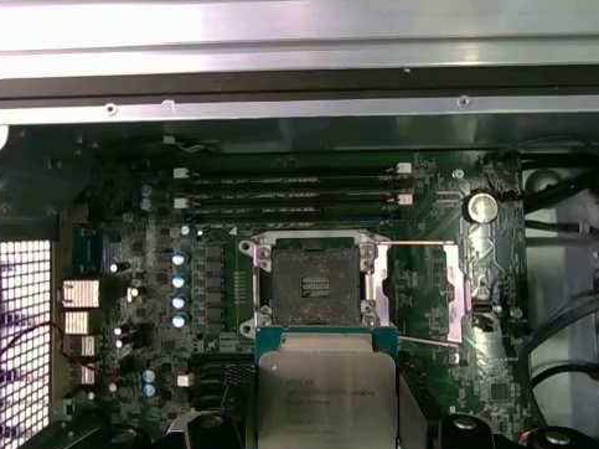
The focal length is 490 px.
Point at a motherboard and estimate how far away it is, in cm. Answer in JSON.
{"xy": [202, 247], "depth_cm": 33.5}
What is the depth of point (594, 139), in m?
0.306
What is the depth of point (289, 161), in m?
0.338
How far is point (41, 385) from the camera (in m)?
0.287
